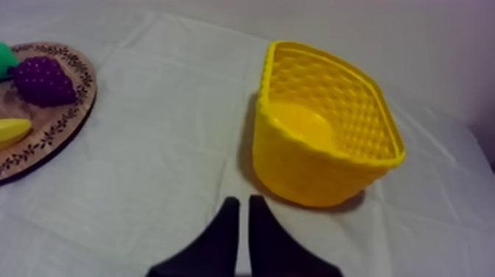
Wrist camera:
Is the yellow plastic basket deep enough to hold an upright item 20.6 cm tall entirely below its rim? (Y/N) N
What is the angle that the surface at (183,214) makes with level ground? 0 degrees
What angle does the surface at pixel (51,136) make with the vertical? 83 degrees
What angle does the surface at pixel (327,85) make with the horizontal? 82 degrees
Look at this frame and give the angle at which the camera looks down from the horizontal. 43 degrees
